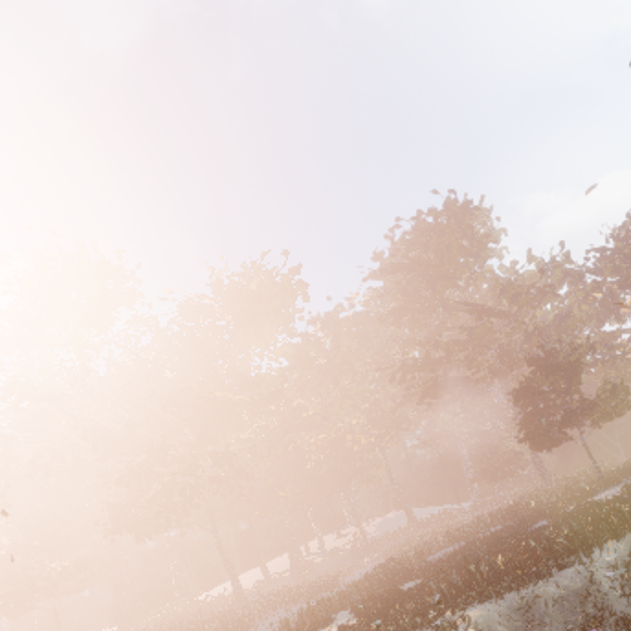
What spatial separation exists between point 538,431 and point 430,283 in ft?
66.7

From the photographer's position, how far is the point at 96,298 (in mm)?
61925

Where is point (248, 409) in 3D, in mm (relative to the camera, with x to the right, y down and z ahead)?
(-6310, 9419, 56030)

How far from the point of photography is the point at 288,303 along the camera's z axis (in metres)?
71.8

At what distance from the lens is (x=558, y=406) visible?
111 ft

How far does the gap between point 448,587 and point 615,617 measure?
8114 millimetres

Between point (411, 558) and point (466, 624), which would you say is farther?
point (411, 558)

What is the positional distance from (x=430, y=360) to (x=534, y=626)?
32.4 meters

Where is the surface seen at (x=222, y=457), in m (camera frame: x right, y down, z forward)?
(-7.80, 12.40, 49.40)

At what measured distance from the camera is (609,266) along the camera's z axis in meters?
52.4

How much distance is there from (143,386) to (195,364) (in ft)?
19.1

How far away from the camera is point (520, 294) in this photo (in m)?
44.2

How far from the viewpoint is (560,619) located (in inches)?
513

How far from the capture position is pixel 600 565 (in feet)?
45.2

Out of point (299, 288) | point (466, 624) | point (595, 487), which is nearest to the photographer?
point (466, 624)

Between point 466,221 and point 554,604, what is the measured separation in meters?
41.6

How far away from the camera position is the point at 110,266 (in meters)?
64.7

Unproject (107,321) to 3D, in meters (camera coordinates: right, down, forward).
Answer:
(-21.37, 1.17, 62.38)

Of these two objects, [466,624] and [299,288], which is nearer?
[466,624]

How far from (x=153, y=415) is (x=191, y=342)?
9.73 metres

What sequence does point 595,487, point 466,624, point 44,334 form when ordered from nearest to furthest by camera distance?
point 466,624, point 595,487, point 44,334

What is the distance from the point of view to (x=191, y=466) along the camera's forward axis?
49.5 m

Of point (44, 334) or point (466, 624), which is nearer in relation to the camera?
point (466, 624)
